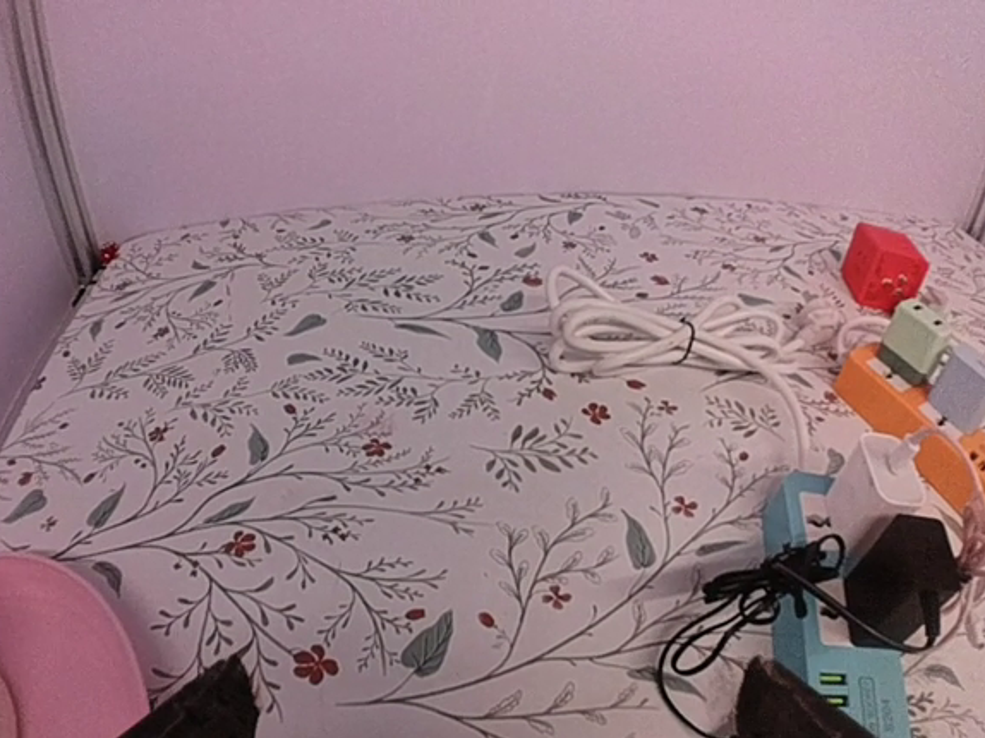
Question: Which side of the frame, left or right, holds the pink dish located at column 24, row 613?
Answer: left

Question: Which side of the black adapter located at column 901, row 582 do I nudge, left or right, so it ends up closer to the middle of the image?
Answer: right

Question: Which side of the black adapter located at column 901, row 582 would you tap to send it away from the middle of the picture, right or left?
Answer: left

